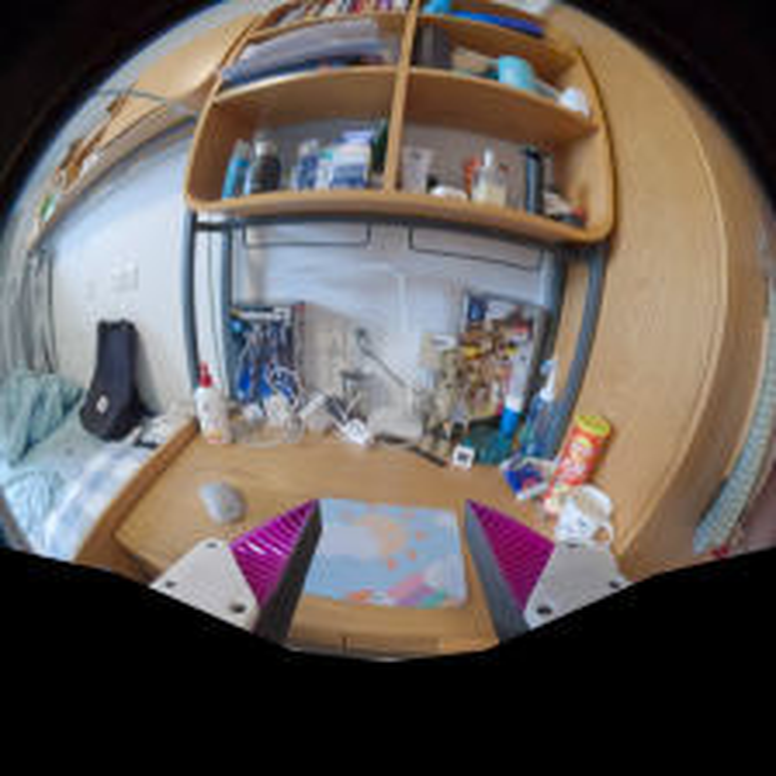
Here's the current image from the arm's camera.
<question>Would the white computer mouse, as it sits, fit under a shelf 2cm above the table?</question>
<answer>no</answer>
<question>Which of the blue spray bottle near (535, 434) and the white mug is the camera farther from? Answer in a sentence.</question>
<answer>Between the blue spray bottle near (535, 434) and the white mug, the object deeper in the scene is the blue spray bottle.</answer>
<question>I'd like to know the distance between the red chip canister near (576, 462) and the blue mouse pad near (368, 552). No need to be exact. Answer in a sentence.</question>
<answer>In the real scene, the red chip canister near (576, 462) and the blue mouse pad near (368, 552) are separated by 39cm, point to point.</answer>
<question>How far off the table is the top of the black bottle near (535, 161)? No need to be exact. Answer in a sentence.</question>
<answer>Measured up from the table, the highest point of the black bottle near (535, 161) is at 69cm.</answer>
